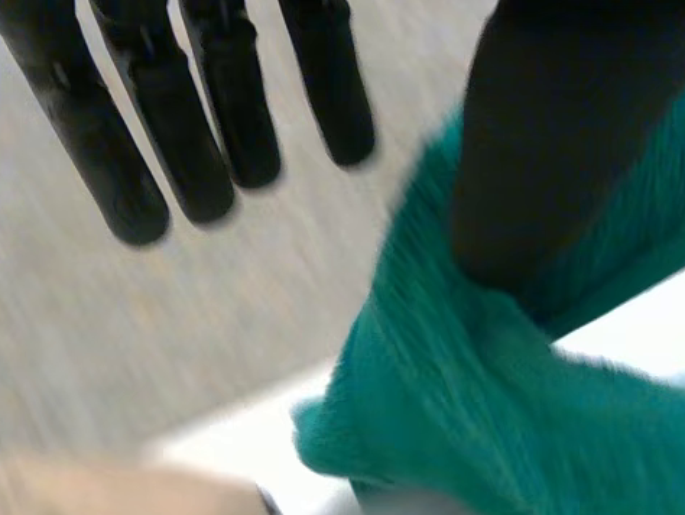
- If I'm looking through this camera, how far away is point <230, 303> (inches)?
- 26 inches.
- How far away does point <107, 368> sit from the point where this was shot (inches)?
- 25 inches.
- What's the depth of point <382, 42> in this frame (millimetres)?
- 688 millimetres.
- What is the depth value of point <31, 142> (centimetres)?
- 60 centimetres.
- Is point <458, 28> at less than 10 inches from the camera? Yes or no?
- No.
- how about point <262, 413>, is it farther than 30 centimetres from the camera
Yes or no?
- Yes.
